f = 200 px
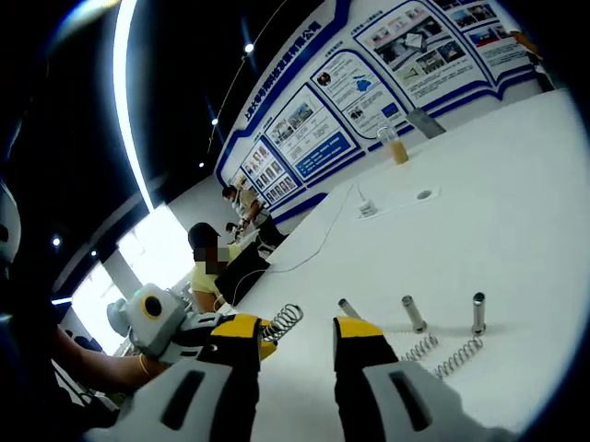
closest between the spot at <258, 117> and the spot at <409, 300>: the spot at <409, 300>
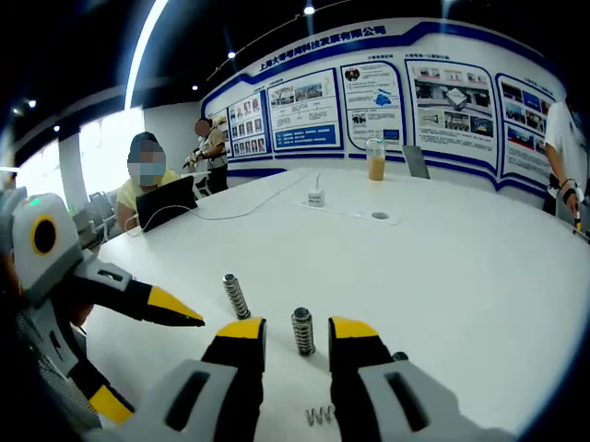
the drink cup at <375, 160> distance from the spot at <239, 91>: 3.30 meters
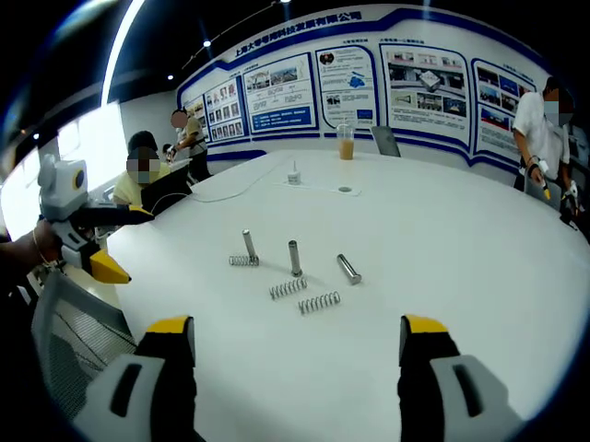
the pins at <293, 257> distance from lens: 0.27 meters
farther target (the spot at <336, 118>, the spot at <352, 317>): the spot at <336, 118>
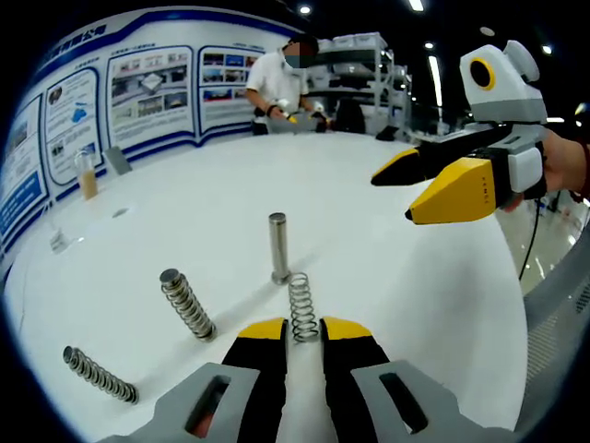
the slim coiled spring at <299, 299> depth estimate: 0.14 meters
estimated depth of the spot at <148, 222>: 0.23 meters
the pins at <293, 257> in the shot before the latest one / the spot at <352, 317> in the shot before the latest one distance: 0.11 meters
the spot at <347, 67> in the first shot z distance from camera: 1.50 meters
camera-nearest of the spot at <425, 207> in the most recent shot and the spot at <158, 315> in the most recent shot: the spot at <425, 207> in the most recent shot
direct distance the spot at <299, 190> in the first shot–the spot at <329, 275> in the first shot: 2.97 meters
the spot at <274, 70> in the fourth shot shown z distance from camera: 1.03 meters
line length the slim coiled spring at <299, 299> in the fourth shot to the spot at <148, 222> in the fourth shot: 0.26 meters
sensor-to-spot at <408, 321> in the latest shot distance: 0.12 meters
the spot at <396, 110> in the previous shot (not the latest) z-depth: 1.58 meters
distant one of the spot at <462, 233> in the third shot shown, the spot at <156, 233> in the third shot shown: the spot at <156, 233> in the third shot shown
